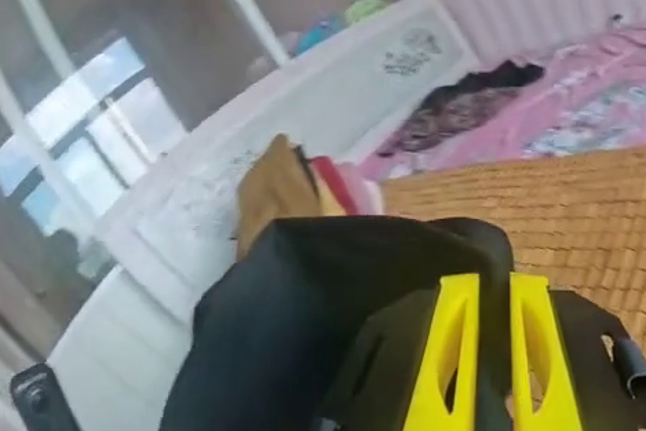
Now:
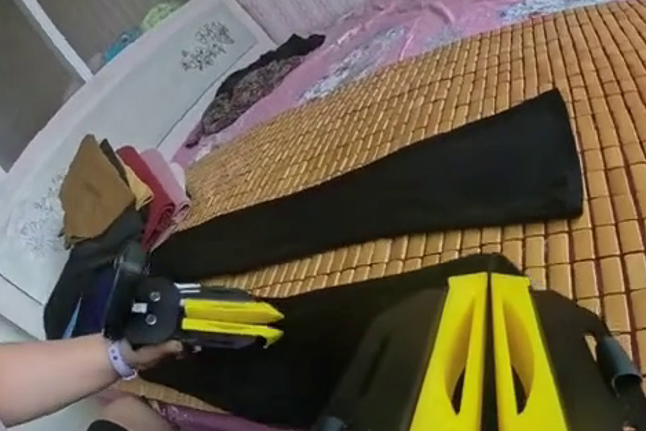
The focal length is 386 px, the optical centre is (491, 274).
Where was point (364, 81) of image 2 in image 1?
[619, 157]
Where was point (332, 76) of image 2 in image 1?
[567, 130]
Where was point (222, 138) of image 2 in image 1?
[425, 162]
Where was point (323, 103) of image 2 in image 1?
[562, 167]
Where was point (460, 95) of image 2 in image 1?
out of view
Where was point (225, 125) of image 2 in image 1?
[428, 146]
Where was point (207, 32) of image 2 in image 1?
[414, 37]
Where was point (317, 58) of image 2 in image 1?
[540, 97]
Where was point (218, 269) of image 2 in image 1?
hidden
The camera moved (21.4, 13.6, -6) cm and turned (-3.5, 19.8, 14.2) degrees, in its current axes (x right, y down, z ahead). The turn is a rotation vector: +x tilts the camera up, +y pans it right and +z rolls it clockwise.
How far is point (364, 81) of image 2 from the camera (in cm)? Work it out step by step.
Match in image 1: (619, 157)
Lens distortion: too large to triangulate
Estimated depth ≈ 76.8 cm
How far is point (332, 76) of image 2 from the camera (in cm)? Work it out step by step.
Match in image 1: (567, 130)
Lens distortion: too large to triangulate
Estimated depth ≈ 90.4 cm
